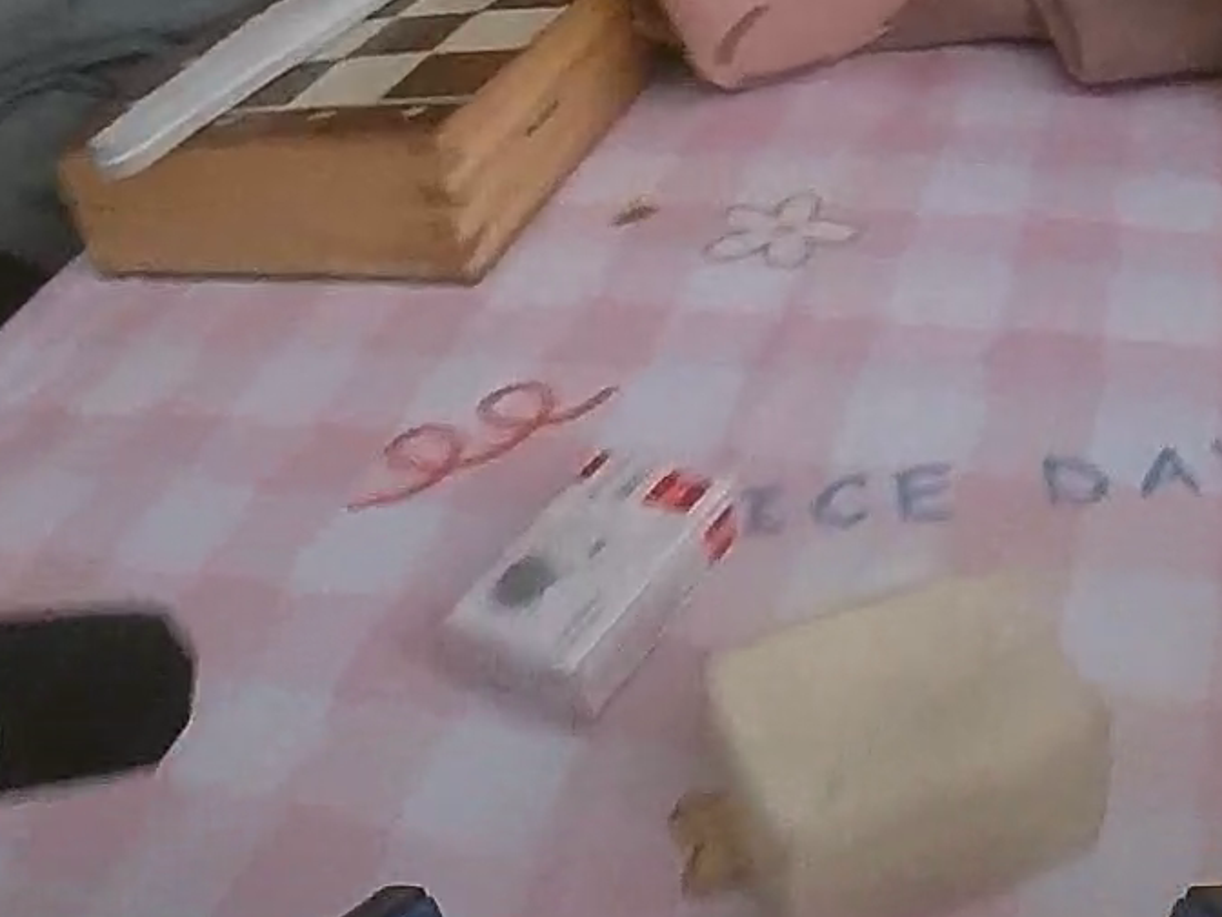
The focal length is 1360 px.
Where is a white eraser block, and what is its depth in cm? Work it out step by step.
Location: (917, 754)
Opposite edges: (737, 806), (1103, 703)
Size in pixels = √((1103 − 737)² + (806 − 703)²) = 380 px
Real size ≈ 5.5 cm
Depth = focal length × real size ÷ size in pixels = 1360 × 5.5 ÷ 380 = 19.7 cm
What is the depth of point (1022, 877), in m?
0.205
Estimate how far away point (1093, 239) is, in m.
0.332
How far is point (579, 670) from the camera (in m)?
0.229
